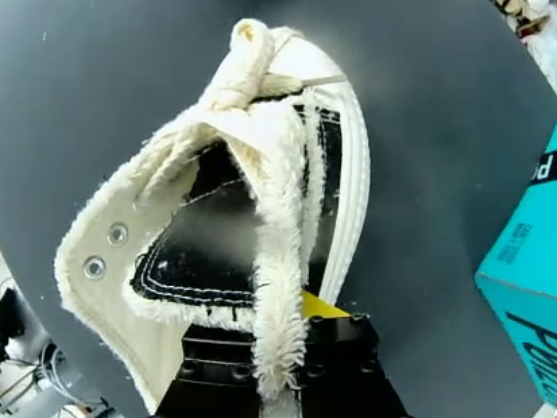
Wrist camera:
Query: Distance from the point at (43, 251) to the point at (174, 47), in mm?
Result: 241
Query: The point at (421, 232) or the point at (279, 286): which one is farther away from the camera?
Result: point at (421, 232)
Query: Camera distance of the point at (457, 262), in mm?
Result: 226
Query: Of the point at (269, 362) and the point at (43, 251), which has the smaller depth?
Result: point at (269, 362)
